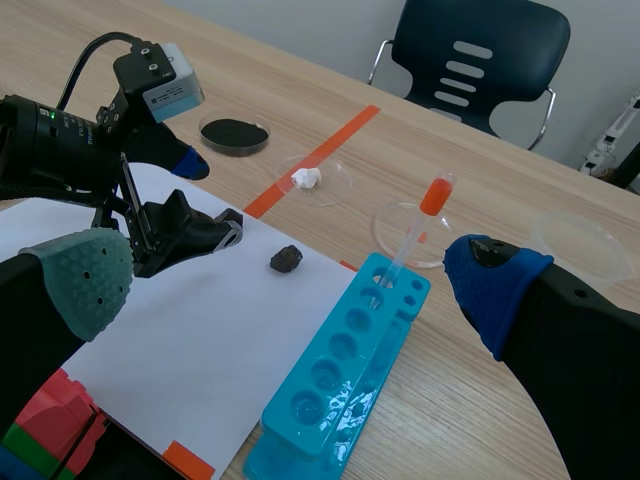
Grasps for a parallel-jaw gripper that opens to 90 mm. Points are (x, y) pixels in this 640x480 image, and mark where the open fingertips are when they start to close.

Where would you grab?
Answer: [[305, 165], [307, 200]]

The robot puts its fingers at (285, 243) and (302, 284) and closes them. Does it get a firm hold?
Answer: Yes

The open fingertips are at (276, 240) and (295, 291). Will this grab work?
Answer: Yes

